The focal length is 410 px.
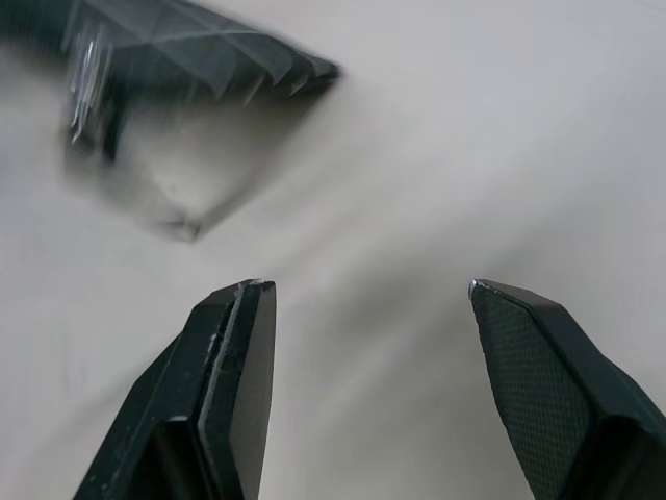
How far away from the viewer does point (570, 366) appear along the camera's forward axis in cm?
6.3

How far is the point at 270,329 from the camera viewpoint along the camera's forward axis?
0.09 meters

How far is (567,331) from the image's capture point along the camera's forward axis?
2.75 inches

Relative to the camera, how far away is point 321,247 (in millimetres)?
146

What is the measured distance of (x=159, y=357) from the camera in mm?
66

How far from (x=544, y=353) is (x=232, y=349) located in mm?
52

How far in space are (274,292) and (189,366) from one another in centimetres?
3.5

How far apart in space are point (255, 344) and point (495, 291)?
0.172ft

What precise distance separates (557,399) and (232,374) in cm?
5.1

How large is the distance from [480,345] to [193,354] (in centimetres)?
7.3

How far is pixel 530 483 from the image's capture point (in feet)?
0.24

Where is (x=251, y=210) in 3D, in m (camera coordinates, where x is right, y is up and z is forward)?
(-0.028, 0.014, 0.153)

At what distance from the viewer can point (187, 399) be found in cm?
5.8

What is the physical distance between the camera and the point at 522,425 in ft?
0.25

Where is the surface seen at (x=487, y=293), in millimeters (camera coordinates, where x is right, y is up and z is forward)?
(36, -10, 94)

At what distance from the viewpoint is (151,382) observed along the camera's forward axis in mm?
62

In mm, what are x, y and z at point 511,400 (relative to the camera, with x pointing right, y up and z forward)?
(36, -30, 81)
